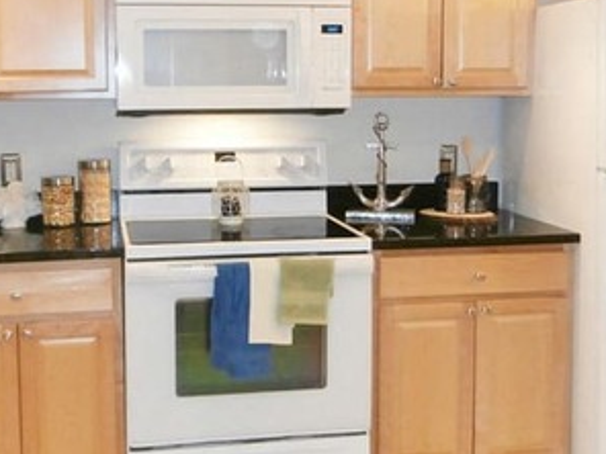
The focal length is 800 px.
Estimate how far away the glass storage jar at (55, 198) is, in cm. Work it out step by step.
Edges: (57, 175), (57, 228)
Physical span ≈ 19.2 cm
Span in pixels = 228 - 175 = 53 px
Distance from the camera = focal length · physical span / span in pixels = 800 · 19.2 / 53 = 289.8 cm
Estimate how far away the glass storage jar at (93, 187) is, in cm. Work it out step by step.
Edges: (94, 158), (96, 225)
Physical span ≈ 24.5 cm
Span in pixels = √((96 - 94)² + (225 - 158)²) = 67 px
Distance from the camera = focal length · physical span / span in pixels = 800 · 24.5 / 67 = 292.5 cm
